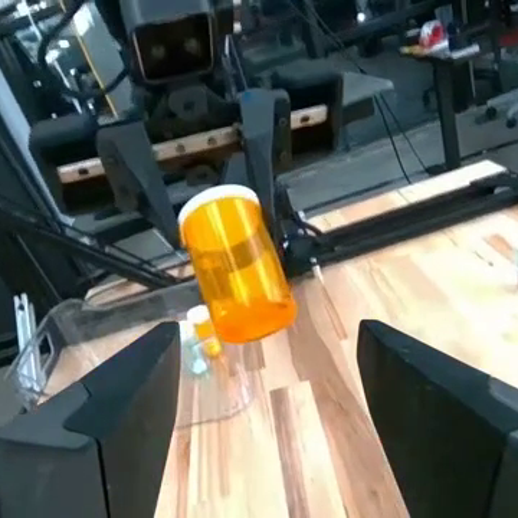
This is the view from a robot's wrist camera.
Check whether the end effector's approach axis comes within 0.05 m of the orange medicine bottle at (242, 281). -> yes
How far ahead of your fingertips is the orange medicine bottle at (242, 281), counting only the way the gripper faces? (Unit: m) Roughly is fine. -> 0.09
